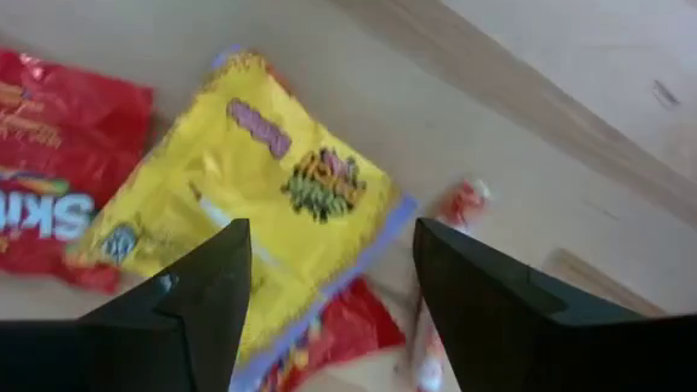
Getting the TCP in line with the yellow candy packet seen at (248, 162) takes 28 millimeters left and 17 millimeters up.
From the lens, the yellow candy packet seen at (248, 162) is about 120 millimeters away.
